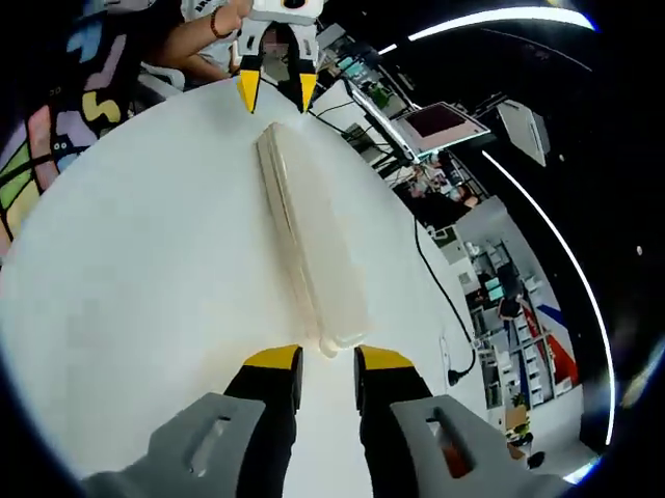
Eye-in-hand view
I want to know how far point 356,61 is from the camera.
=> I'd say 284.7 centimetres.
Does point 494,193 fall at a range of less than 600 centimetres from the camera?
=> Yes
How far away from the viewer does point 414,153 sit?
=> Approximately 52.3 centimetres.
